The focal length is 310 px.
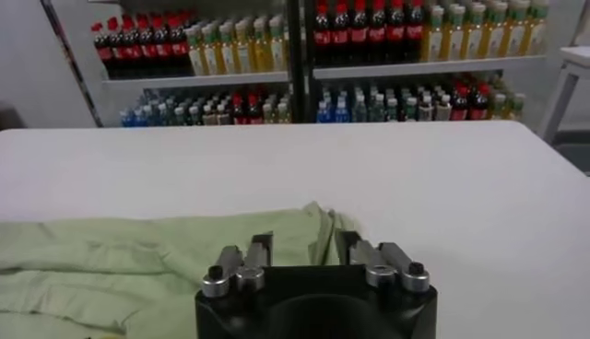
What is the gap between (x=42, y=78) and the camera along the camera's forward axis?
2121mm

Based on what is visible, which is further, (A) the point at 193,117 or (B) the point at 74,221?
(A) the point at 193,117

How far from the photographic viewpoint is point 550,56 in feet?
3.678

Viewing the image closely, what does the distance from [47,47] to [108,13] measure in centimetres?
77.8

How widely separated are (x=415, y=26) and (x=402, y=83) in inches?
13.02

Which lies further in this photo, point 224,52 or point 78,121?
point 78,121

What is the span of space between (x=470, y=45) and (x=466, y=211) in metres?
1.042

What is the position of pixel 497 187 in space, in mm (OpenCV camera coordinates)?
(278, 20, 424)

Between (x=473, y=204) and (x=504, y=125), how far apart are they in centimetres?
26.6

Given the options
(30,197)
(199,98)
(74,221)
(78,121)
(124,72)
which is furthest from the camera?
(78,121)

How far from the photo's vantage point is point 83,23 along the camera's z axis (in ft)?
5.388

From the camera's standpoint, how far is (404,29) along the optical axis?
1.173 m

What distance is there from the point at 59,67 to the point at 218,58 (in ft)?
4.936

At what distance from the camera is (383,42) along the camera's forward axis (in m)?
1.205

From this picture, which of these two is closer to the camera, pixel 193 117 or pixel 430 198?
pixel 430 198

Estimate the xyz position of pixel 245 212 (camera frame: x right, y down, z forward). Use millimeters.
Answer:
(-73, 54, 422)

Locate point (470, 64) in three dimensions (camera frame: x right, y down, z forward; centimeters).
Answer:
(66.5, -42.2, 117.2)

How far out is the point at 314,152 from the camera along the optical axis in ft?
1.784

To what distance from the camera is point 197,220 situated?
1.362ft

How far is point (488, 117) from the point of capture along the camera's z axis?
4.216 ft

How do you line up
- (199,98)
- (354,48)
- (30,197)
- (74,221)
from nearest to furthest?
(74,221)
(30,197)
(354,48)
(199,98)

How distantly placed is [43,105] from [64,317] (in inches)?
103.10

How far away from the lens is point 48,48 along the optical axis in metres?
1.996
